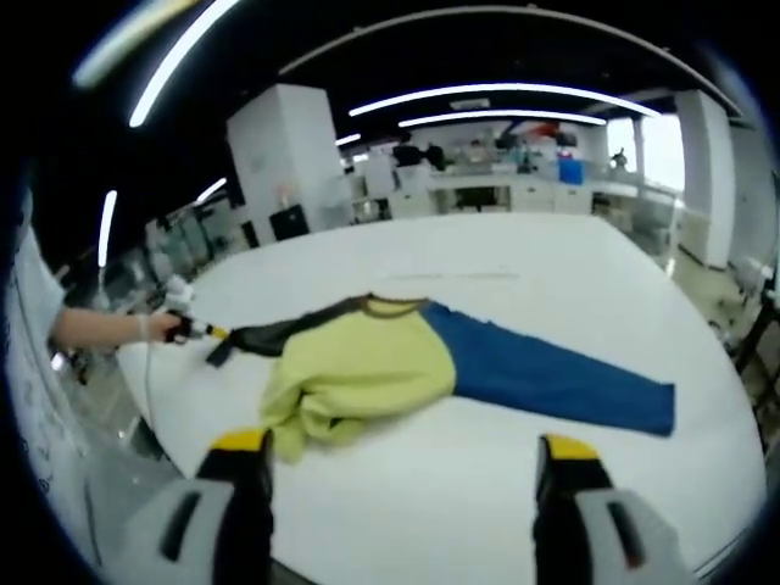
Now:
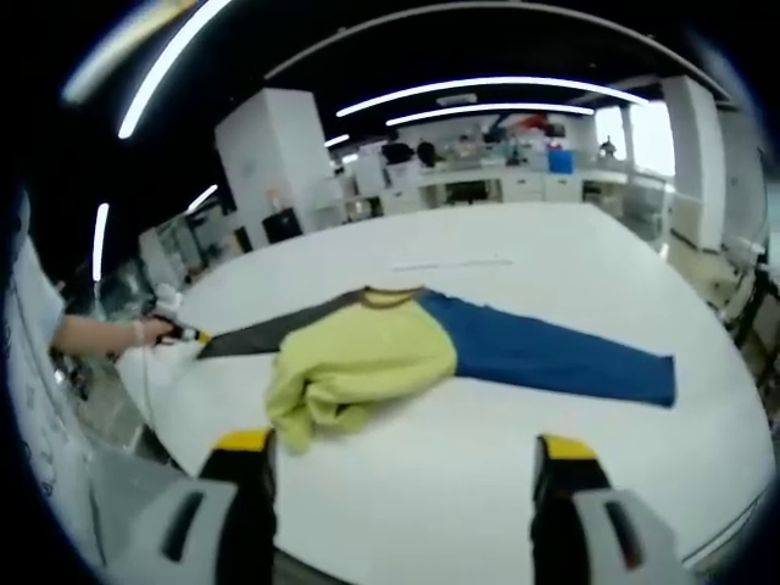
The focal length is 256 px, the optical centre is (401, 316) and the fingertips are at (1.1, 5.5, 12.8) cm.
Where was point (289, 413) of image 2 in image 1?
[283, 423]
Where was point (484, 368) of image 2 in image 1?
[483, 388]
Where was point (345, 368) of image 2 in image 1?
[342, 381]
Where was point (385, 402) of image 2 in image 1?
[381, 418]
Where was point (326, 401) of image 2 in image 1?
[320, 414]
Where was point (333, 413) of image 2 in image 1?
[327, 426]
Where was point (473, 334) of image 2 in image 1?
[474, 351]
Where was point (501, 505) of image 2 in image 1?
[492, 524]
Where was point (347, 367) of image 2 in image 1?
[344, 380]
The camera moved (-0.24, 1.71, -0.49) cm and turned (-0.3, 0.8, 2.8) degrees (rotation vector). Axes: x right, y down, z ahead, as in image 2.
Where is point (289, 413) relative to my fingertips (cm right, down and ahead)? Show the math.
In image 1: (283, 423)
Lens distortion: too large to triangulate
Depth by eye ≈ 26.5 cm
Right of the camera ≈ -13.1 cm
Down from the camera ≈ 11.4 cm
Offset = (right, down, depth) - fingertips = (-13.1, 11.4, 26.5) - (1.1, 5.5, 12.8) = (-14.2, 5.9, 13.7) cm
Between the fingers? no
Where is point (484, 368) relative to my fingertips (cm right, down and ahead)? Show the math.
In image 1: (483, 388)
Lens distortion: too large to triangulate
Depth by eye ≈ 29.3 cm
Right of the camera ≈ 10.0 cm
Down from the camera ≈ 6.3 cm
Offset = (right, down, depth) - fingertips = (10.0, 6.3, 29.3) - (1.1, 5.5, 12.8) = (8.9, 0.8, 16.5) cm
Between the fingers? no
